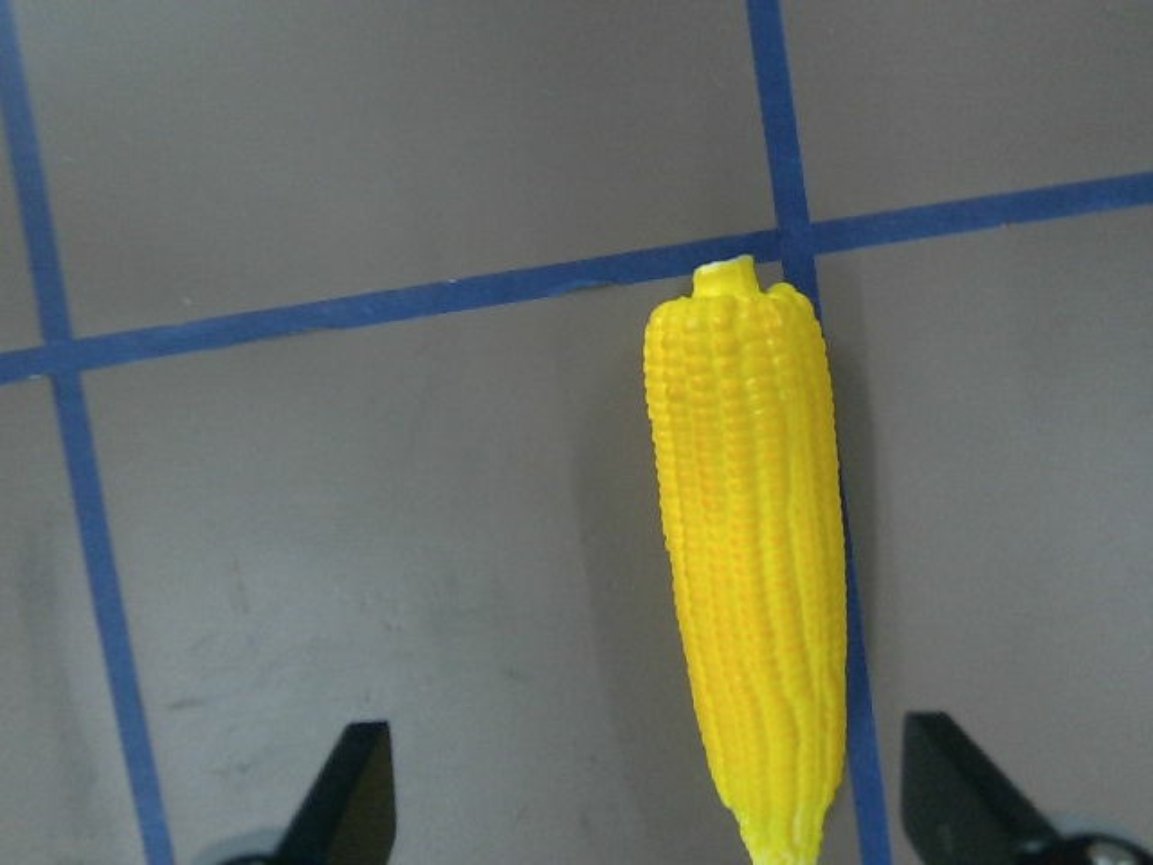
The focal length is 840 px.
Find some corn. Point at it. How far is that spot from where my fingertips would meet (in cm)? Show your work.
Where the fingertips would meet: at (642, 736), depth ≈ 16.0 cm
Corn: at (739, 391), depth ≈ 21.5 cm
Ahead = object depth - fingertip depth = 21.5 - 16.0 = 5.5 cm
Right of the fingertips ≈ 2.9 cm
Down from the fingertips ≈ -6.9 cm
Total distance = sqrt(ahead^2 + right^2 + down^2) = sqrt(5.5^2 + 2.9^2 + (-6.9)^2) = 9.3 cm
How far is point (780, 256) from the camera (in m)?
0.256
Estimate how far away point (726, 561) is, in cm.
22.4
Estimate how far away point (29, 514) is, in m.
0.271
